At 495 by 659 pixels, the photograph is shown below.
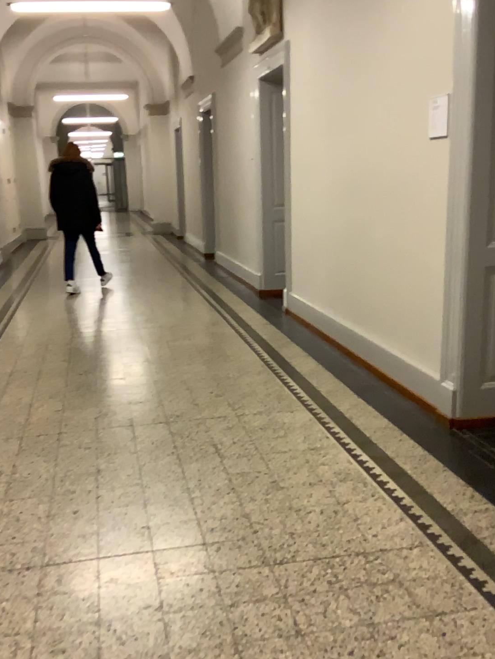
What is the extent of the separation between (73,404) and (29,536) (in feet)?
5.55

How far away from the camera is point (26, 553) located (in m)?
2.68

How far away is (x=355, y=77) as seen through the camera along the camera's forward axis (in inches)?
190

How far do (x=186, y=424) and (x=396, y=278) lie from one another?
161 centimetres

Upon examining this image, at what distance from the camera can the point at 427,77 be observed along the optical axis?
3.83 meters

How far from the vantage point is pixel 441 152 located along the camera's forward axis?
3.70m

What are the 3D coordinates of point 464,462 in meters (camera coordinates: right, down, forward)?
(1.02, 0.62, 3.43)

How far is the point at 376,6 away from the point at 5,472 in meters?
3.48

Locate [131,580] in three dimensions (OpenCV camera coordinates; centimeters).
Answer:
(-40, 87, 249)

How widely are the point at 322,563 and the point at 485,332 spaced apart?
1.77 m

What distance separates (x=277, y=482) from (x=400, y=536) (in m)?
0.68

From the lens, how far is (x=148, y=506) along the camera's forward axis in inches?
120

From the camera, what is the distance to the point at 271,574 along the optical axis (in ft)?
8.25

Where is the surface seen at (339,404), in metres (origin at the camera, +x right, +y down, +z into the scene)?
(0.55, 0.45, 4.34)

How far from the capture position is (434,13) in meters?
3.72

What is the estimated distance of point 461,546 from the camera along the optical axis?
2.66 metres

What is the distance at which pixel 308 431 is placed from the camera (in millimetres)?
3879
